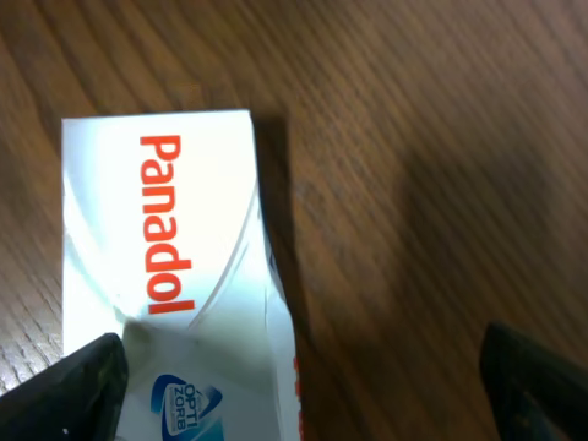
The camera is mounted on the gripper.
offset fingertips→the box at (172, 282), gripper frame, all three axes
Answer:
31 mm left, 14 mm up and 13 mm forward
